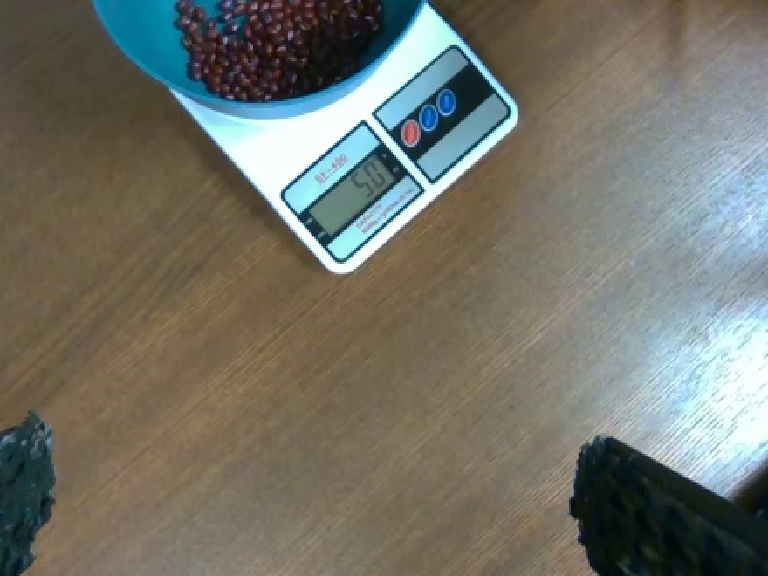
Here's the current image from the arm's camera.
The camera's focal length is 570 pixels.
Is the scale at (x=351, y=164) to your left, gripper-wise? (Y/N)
N.

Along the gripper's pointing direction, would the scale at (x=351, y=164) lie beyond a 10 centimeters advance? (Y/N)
Y.

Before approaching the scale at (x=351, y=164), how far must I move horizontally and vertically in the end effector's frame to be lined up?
Right 1.6 centimeters, down 2.4 centimeters.

